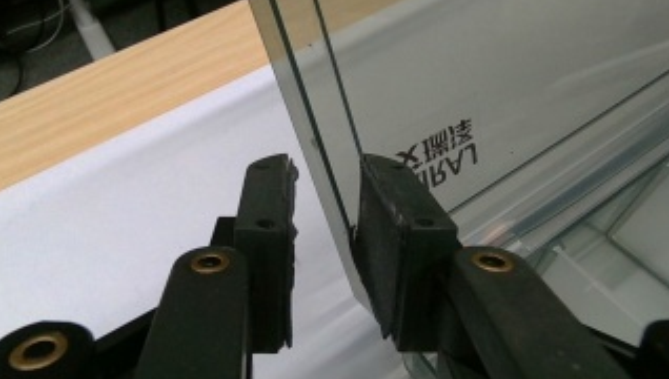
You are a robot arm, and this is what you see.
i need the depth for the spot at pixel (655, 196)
Approximately 5.9 inches.
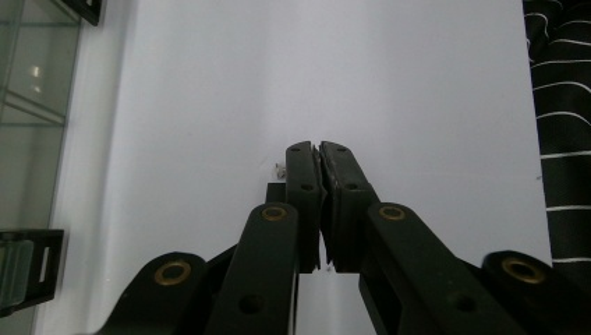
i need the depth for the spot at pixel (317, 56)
Approximately 5.4 inches.
